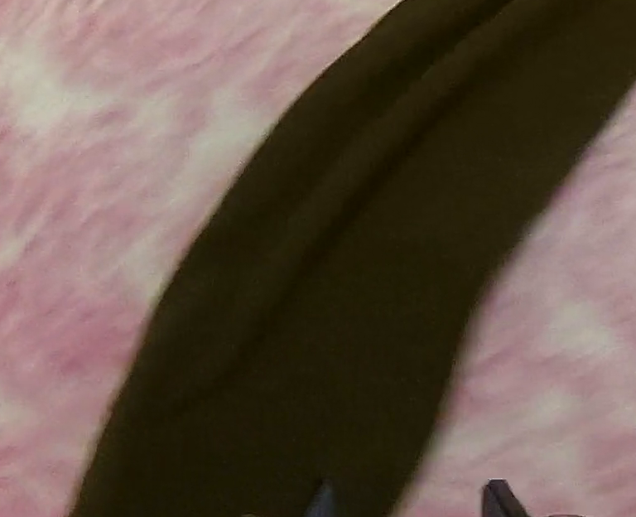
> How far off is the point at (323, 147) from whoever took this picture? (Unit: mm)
approximately 260 mm
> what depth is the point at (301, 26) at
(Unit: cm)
approximately 31.0 cm
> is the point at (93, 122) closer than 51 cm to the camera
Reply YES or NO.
YES
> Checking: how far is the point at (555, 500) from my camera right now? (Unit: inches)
approximately 7.9 in
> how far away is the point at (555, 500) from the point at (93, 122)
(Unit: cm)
approximately 26.5 cm
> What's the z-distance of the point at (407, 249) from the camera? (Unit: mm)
approximately 241 mm
